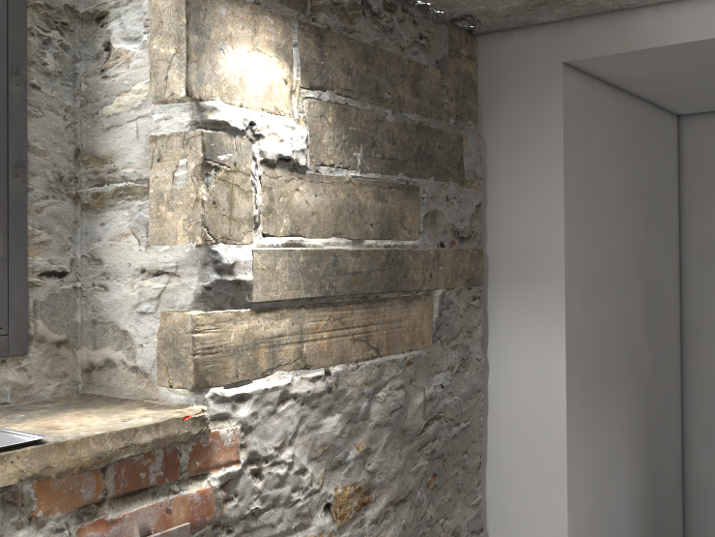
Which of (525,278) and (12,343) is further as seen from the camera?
(525,278)

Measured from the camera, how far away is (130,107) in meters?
1.93

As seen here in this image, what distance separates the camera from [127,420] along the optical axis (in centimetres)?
171

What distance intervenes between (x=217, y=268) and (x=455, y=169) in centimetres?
112

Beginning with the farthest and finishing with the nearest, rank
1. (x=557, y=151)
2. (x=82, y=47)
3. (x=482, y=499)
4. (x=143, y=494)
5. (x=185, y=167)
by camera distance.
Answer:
(x=482, y=499) > (x=557, y=151) > (x=82, y=47) > (x=185, y=167) > (x=143, y=494)

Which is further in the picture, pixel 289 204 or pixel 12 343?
pixel 289 204

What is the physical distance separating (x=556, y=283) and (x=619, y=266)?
542 millimetres

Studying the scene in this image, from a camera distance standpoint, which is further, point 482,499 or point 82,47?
point 482,499

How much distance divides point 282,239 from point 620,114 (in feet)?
5.69

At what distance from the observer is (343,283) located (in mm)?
2245

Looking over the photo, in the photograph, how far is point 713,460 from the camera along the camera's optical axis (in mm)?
3826

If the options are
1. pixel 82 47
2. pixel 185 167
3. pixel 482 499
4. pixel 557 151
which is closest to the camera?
pixel 185 167

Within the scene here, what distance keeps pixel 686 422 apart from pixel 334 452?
2.27 metres

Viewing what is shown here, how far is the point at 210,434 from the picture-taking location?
184 centimetres

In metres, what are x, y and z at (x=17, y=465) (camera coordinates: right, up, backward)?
(-0.58, -0.33, -1.46)

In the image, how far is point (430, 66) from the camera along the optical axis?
2629 millimetres

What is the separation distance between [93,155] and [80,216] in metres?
0.15

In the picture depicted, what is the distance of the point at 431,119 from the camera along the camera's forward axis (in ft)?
8.64

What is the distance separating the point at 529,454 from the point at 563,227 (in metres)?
0.76

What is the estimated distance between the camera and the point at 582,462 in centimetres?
289

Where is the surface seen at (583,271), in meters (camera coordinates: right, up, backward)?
(0.76, -0.01, -2.91)

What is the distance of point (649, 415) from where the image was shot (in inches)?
138

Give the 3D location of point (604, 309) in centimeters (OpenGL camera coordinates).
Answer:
(88, -14, -307)
